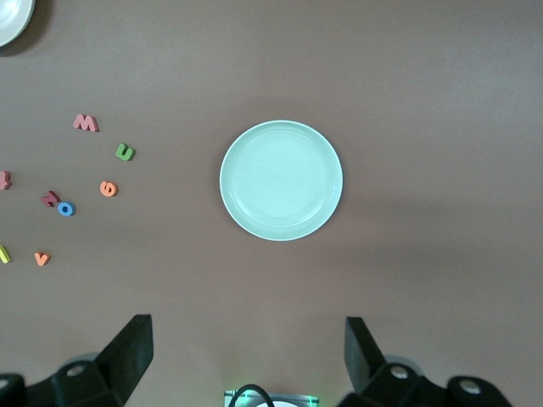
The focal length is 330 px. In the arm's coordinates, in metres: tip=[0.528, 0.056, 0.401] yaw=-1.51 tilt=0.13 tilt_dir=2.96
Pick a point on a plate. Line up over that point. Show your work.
Plate: pixel (282, 175)
Going straight down, the gripper lands at: (271, 184)
Offset right in the image ≈ 0.017 m
Offset up in the image ≈ 0.014 m
Image right, in the arm's axes = (cos(yaw), sin(yaw)) = (cos(-1.51), sin(-1.51)) = (0.061, -0.998)
Image up, in the arm's axes = (-sin(yaw), cos(yaw)) = (0.998, 0.061)
Move = offset right × image right + offset up × image up = 0.017 × (0.061, -0.998) + 0.014 × (0.998, 0.061) = (0.015, -0.016) m
Target = tip + move = (0.528, 0.056) + (0.015, -0.016) = (0.543, 0.040) m
Distance to move = √(0.015² + (-0.016)²) = 0.022 m
Already lined up (within 0.02 m)? 0.022 ≥ 0.02, so no
